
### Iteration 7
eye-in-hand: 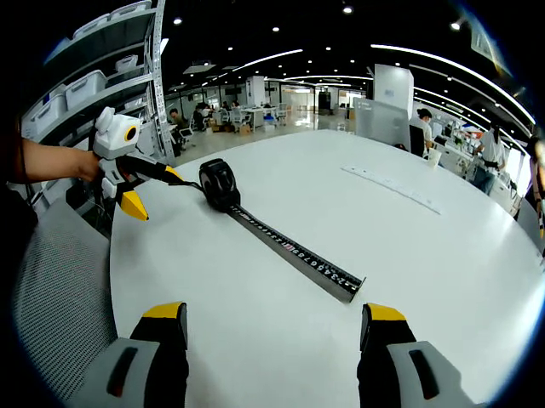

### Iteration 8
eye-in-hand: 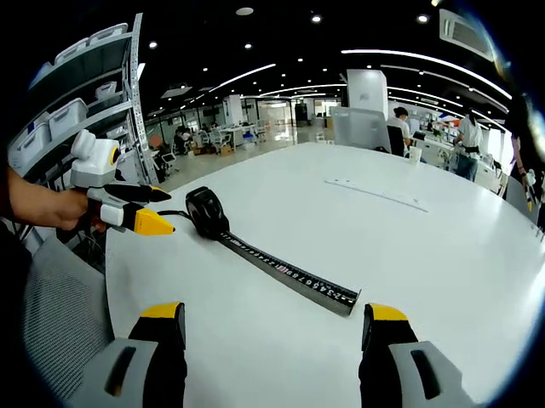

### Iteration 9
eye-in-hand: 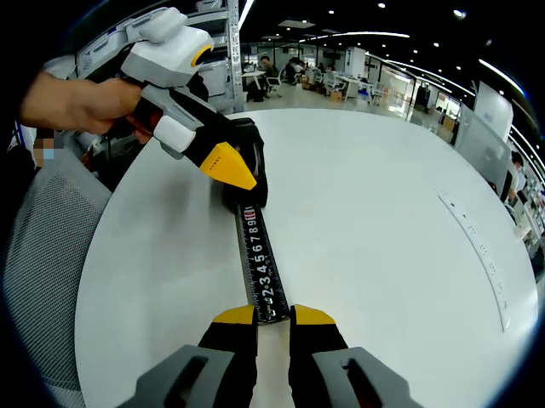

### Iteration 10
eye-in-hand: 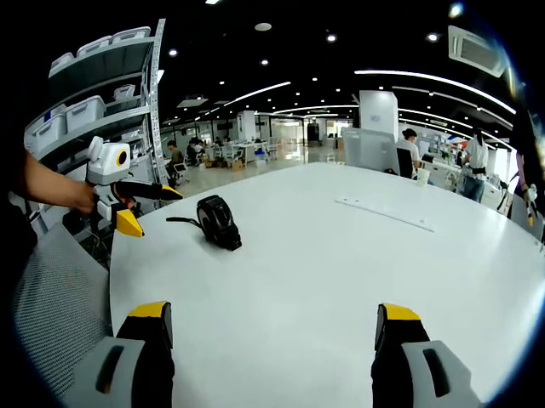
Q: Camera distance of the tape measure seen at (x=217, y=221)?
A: 30.4 centimetres.
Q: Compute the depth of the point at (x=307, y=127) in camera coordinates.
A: 493.1 centimetres.
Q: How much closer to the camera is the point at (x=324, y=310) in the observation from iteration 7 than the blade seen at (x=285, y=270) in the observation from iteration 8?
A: 5.8 centimetres.
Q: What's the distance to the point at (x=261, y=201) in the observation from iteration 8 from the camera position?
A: 41.6 centimetres.
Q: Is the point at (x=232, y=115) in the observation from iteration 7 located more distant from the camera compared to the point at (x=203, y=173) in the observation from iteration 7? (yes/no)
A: Yes.
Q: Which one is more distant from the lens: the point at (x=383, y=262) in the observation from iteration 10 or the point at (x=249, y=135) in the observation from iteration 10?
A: The point at (x=249, y=135) in the observation from iteration 10.
